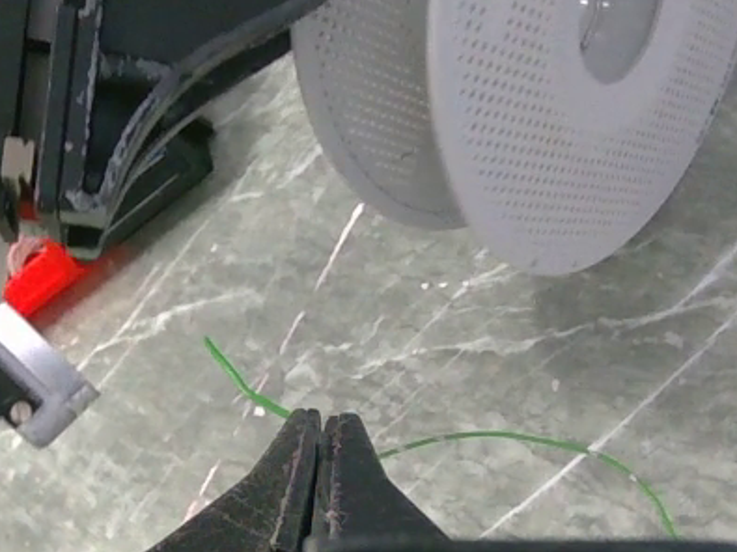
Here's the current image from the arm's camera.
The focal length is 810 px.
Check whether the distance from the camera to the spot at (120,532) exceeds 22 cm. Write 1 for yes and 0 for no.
1
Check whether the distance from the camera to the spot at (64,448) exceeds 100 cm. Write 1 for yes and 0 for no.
0
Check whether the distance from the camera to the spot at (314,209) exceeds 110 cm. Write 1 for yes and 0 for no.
0
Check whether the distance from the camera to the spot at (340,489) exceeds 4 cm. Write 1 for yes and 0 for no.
1
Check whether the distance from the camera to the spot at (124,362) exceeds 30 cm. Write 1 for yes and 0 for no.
1
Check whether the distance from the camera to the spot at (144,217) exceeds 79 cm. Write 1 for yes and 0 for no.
0
